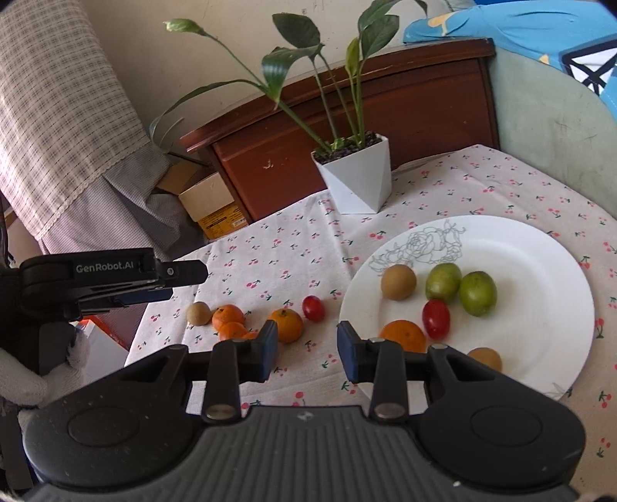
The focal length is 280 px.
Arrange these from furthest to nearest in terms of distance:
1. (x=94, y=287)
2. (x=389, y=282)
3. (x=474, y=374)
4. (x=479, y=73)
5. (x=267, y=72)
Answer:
(x=479, y=73)
(x=389, y=282)
(x=267, y=72)
(x=94, y=287)
(x=474, y=374)

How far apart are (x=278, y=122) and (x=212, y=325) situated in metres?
0.27

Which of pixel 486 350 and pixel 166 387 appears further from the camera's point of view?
pixel 486 350

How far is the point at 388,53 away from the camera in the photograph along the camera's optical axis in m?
0.29

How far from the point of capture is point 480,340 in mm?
165

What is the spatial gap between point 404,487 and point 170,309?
37.2 centimetres

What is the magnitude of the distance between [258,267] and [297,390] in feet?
0.60

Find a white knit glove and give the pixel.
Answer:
(23, 380)

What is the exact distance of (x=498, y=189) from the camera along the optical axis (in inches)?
10.93

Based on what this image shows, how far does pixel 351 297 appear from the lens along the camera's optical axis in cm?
23.6

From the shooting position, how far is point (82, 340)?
0.14 metres

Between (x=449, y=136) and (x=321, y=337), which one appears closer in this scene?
(x=321, y=337)

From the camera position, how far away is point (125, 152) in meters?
0.48

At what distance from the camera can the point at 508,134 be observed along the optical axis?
13.93 inches

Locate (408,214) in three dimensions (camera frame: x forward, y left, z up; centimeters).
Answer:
(31.8, -12.2, 5.3)

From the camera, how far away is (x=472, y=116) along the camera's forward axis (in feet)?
1.17

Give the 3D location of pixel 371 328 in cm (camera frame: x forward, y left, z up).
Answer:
(20.8, -5.0, -5.2)

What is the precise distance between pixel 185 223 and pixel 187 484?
606mm
